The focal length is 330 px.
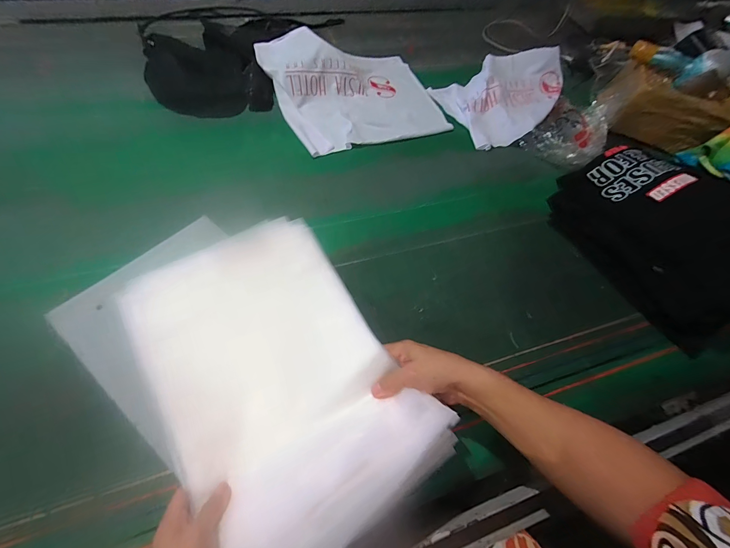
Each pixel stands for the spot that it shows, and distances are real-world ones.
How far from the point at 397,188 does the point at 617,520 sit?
0.533 m

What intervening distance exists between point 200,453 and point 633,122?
3.749 ft

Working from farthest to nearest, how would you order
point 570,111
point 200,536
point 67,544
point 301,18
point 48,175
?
point 301,18 → point 570,111 → point 48,175 → point 67,544 → point 200,536

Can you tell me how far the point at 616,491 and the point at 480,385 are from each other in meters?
0.137

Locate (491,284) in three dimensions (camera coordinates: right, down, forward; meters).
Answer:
(0.201, 0.017, 0.518)

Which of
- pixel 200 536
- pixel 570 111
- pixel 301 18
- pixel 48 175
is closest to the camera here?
pixel 200 536

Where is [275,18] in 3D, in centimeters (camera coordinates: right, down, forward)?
(-25.4, -72.6, 93.0)

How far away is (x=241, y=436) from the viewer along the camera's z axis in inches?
14.60

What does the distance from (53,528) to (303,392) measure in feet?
0.922

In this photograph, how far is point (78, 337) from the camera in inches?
16.70

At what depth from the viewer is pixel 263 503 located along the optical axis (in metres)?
0.327

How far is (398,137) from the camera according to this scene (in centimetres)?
69.7

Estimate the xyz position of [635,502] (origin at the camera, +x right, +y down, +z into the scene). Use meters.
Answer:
(0.233, 0.197, 0.281)

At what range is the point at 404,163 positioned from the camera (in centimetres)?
64.9

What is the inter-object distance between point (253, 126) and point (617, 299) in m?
0.752

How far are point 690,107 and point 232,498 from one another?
1037 millimetres

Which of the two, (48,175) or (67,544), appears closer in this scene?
(67,544)

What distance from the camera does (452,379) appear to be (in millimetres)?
360

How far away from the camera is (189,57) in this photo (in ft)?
2.259

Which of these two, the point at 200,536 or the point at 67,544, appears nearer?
the point at 200,536

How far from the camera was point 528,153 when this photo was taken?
0.713 meters

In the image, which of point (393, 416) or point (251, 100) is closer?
point (393, 416)

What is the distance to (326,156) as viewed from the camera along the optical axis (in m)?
0.656
